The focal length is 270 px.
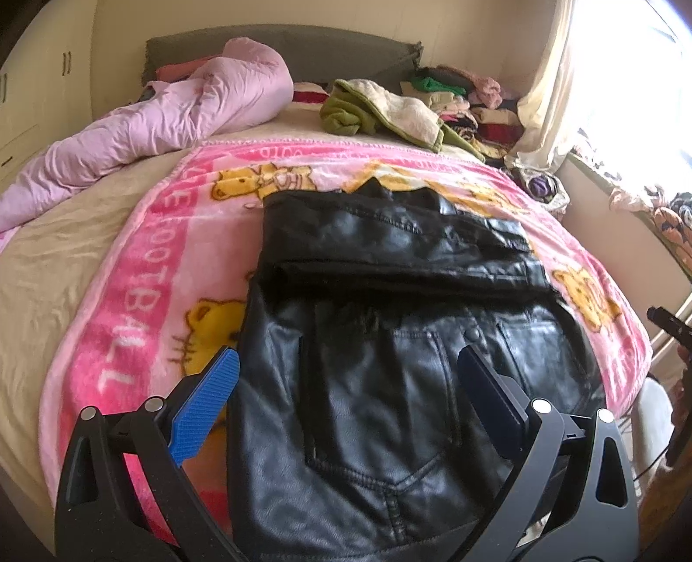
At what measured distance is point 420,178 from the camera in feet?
1.998

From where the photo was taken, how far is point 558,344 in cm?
27.4

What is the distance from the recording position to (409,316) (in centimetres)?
28.0

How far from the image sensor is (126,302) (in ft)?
0.771

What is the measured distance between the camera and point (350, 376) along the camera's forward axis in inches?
8.45

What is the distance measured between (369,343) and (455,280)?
13.2 centimetres

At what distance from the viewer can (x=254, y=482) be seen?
12.4 cm

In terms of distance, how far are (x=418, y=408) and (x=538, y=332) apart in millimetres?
217

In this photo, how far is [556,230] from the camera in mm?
580

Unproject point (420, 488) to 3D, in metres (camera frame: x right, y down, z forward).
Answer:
(0.056, 0.157, 0.153)

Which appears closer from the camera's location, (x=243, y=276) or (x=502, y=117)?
(x=243, y=276)

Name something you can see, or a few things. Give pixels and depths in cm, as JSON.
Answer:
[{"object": "crumpled lilac duvet", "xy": [164, 119], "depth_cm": 53.6}, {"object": "black leather jacket", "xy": [391, 346], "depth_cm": 23.9}, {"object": "pink cartoon blanket", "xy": [142, 277], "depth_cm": 26.4}]

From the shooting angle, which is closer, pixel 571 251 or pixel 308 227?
pixel 308 227

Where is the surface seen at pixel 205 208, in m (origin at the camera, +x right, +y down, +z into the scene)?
(-0.232, -0.119, 0.392)

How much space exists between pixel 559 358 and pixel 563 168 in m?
2.059

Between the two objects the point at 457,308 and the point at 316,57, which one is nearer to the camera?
the point at 457,308

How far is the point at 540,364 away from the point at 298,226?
13.19 inches

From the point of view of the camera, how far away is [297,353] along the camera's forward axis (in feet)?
0.750
